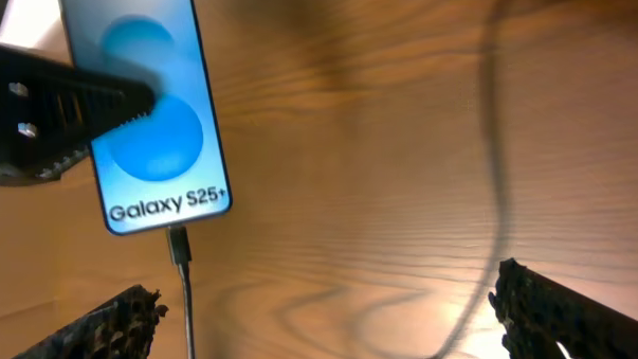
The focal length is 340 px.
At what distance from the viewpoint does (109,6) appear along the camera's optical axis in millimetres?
195

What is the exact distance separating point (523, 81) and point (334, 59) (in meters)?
0.16

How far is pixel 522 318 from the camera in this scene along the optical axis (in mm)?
83

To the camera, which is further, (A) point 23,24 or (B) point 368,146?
(A) point 23,24

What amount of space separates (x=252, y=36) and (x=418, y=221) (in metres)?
0.27

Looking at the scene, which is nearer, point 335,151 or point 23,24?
point 335,151

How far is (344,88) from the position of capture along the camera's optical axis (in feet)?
1.07

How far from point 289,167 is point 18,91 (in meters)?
0.24

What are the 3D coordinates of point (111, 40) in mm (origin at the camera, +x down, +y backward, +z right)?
(-81, -195, -121)

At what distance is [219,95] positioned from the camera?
0.43 metres

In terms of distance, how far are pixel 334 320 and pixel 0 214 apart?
2.659 ft

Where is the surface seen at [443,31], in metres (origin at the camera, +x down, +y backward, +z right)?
(-0.117, -0.273, 0.099)

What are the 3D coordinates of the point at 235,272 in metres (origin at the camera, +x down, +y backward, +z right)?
(0.118, -0.432, -0.106)

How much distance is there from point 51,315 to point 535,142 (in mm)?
1011

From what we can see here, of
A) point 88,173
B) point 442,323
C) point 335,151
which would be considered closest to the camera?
point 442,323

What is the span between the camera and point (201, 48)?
20.8cm

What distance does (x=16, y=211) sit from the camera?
0.75 meters

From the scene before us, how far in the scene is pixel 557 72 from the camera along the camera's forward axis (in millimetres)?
233

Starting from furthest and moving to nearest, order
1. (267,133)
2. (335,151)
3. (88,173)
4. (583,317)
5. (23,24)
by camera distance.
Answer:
(23,24), (88,173), (267,133), (335,151), (583,317)

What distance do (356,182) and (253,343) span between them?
0.825 feet

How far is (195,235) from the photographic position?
18.79 inches

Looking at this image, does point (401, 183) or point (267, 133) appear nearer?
point (401, 183)

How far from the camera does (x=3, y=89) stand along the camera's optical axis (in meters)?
0.17
